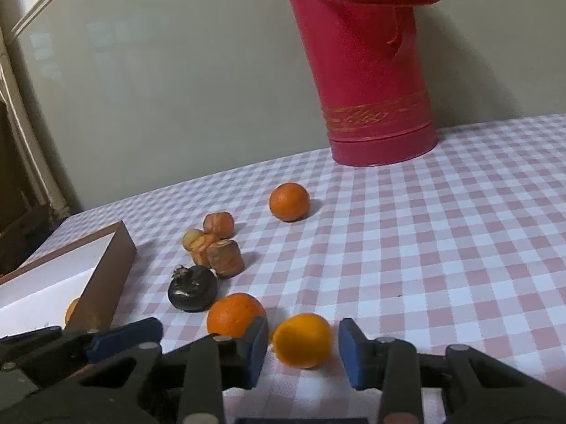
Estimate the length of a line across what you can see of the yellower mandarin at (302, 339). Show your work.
True size ~ 3.1 cm
Edge pixels: (302, 313), (302, 369)
Size in the image = 369 - 313 = 56 px
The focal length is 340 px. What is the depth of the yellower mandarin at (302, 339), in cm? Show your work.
Distance from the camera = focal length * true size / size in the image = 340 * 3.1 / 56 = 18.8 cm
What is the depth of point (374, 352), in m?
0.10
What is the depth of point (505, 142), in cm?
37.2
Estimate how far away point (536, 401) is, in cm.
5.4
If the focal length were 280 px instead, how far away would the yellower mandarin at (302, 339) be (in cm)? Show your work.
Distance from the camera = focal length * true size / size in the image = 280 * 3.1 / 56 = 15.5 cm
